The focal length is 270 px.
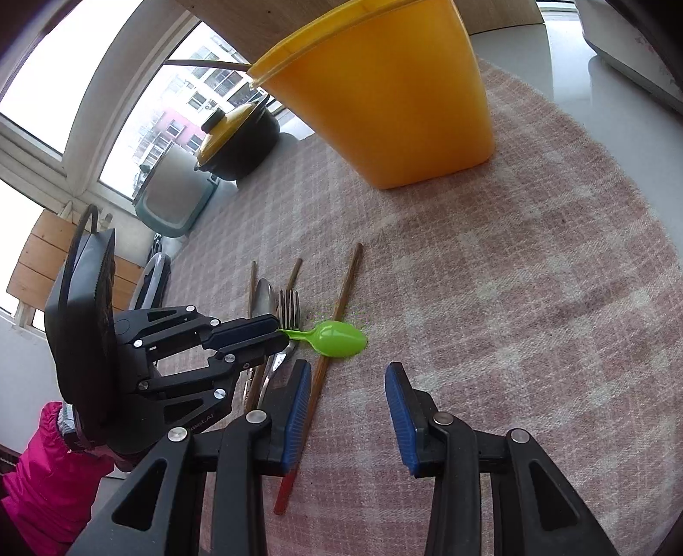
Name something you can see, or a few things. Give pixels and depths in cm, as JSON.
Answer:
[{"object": "green bowl", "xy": [338, 339], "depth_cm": 16.9}, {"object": "yellow lid", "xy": [228, 132], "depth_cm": 35.7}]

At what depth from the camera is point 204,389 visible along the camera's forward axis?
13.4cm

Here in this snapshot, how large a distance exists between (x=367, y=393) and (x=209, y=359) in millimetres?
104

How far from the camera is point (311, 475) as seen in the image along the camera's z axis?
147 millimetres

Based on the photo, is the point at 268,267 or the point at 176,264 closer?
the point at 268,267

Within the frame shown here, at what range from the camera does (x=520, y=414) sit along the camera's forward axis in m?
0.098

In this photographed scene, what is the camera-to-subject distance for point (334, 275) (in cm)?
20.9

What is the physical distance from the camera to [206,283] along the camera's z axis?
343 mm

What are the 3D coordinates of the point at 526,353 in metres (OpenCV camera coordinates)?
(0.097, 0.037, 0.110)

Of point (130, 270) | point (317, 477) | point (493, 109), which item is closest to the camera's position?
point (317, 477)

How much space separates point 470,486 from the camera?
0.043 m

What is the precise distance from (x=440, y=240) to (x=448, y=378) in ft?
0.293

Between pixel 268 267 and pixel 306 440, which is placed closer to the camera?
pixel 306 440

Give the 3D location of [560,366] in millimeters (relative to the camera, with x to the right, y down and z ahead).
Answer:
(112, 42, 96)

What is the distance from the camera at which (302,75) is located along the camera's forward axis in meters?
0.114

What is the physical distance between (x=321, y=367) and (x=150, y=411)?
0.118 meters

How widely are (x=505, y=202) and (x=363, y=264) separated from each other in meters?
0.113

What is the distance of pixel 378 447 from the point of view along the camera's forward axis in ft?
0.438
